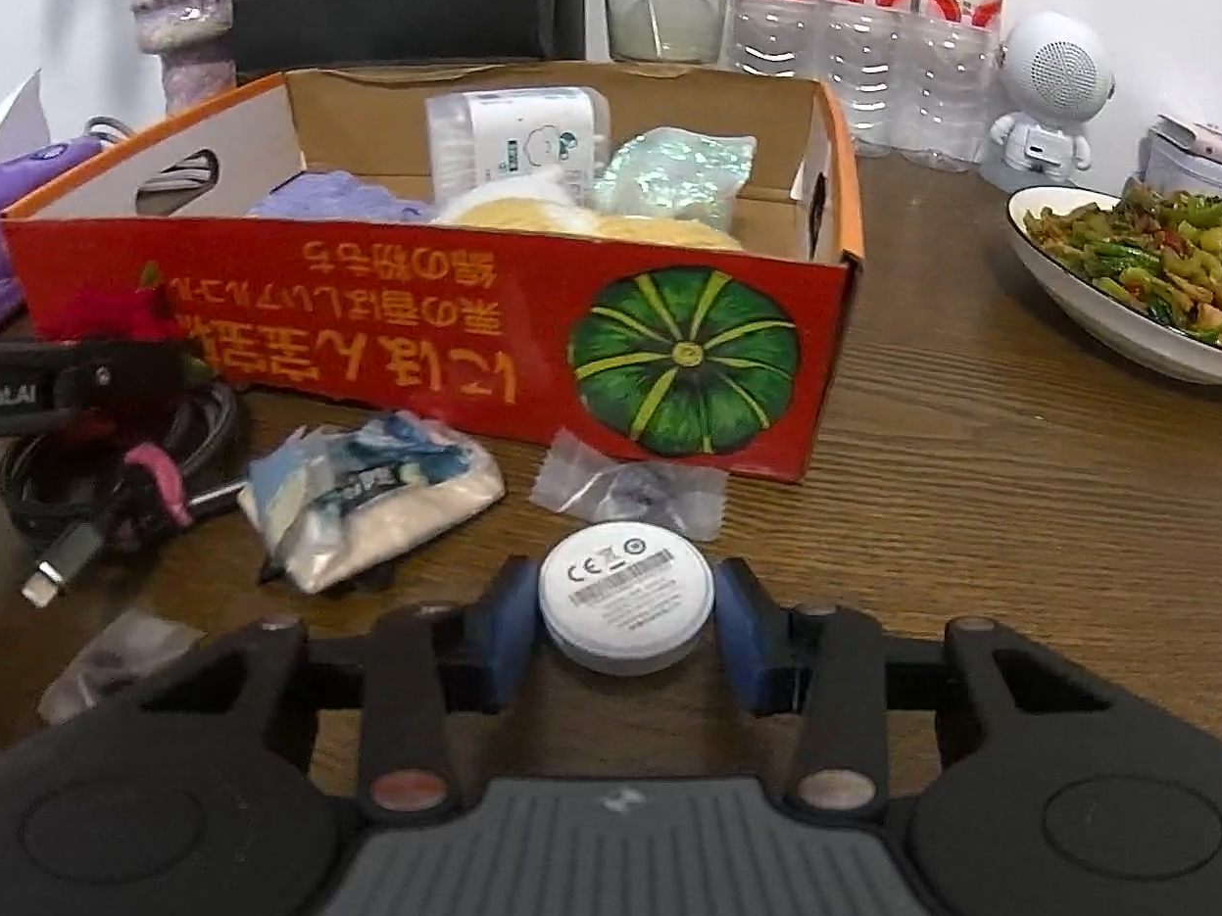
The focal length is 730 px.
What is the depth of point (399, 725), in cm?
6.6
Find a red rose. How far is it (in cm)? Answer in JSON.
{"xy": [120, 312], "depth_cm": 19.1}
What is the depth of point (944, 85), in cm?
43.7
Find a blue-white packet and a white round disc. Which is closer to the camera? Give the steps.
Blue-white packet: pixel (374, 493), depth: about 17.6 cm
White round disc: pixel (624, 581), depth: about 14.4 cm
Comparison: 14.4 < 17.6
Answer: white round disc
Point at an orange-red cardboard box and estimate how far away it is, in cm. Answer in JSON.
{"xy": [389, 326], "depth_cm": 20.0}
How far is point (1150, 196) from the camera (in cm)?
28.5
